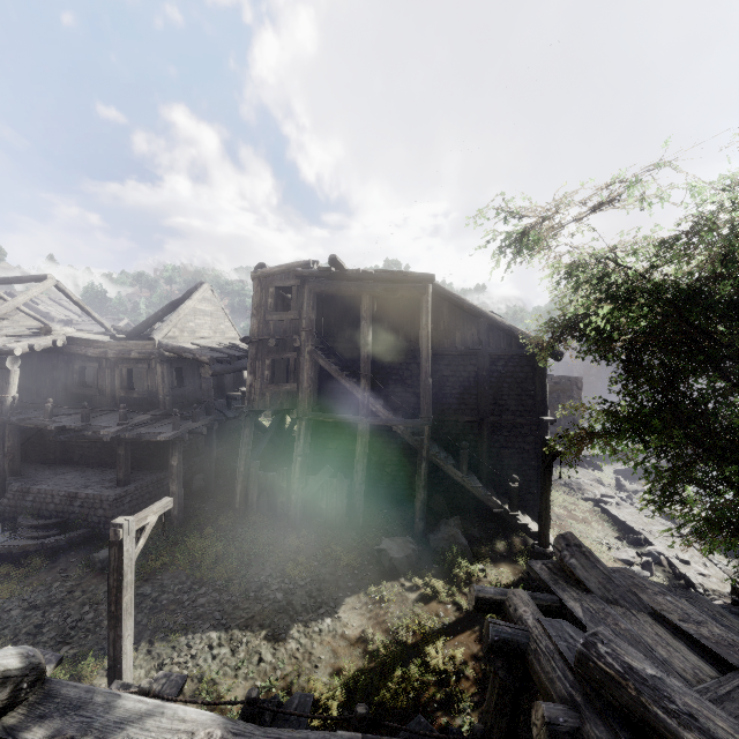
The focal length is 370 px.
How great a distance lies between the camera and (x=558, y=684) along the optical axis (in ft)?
10.6

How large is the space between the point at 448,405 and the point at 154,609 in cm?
1215

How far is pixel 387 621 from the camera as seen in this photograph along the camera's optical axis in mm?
10281

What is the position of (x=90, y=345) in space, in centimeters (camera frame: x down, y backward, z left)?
(-105, -1633, 1232)

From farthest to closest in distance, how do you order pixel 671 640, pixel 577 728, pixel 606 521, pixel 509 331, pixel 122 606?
pixel 606 521 → pixel 509 331 → pixel 122 606 → pixel 671 640 → pixel 577 728

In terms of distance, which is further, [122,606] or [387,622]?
[387,622]

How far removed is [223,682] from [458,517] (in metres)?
8.79

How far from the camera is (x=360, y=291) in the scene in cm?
1403

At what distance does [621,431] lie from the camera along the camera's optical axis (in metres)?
8.60

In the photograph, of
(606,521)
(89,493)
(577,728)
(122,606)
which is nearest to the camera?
(577,728)

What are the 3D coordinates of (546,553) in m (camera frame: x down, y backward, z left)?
(5.92, -11.87, -5.69)

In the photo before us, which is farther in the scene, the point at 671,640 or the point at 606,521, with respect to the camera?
the point at 606,521

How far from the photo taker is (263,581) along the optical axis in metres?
11.4

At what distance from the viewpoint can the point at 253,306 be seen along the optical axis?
14.6 metres

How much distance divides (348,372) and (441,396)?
176 inches

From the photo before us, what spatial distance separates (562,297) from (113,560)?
1269 cm

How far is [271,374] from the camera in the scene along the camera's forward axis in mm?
14602

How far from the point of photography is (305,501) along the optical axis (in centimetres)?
1431

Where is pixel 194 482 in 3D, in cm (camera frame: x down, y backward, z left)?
(489, -1605, 760)

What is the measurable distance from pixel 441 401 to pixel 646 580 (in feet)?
36.1

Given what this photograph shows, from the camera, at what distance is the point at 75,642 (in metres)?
9.30

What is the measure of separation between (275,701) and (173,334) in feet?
51.1

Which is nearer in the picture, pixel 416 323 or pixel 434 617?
pixel 434 617
